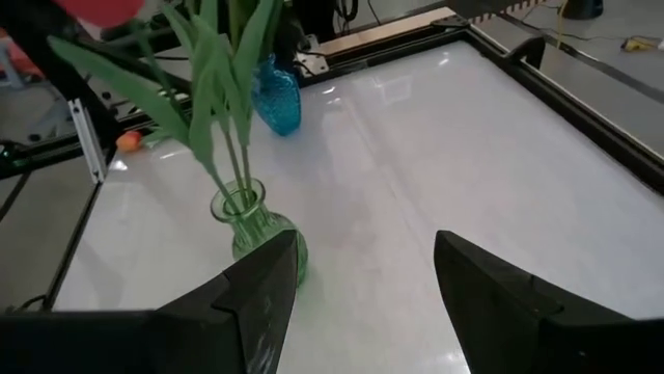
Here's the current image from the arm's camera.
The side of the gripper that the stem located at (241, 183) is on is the left.
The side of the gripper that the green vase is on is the left.
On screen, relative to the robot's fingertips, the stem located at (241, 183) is higher.
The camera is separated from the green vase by 30.8 centimetres.
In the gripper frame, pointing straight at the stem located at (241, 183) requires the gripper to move down.
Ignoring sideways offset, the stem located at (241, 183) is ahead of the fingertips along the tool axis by 18.5 centimetres.
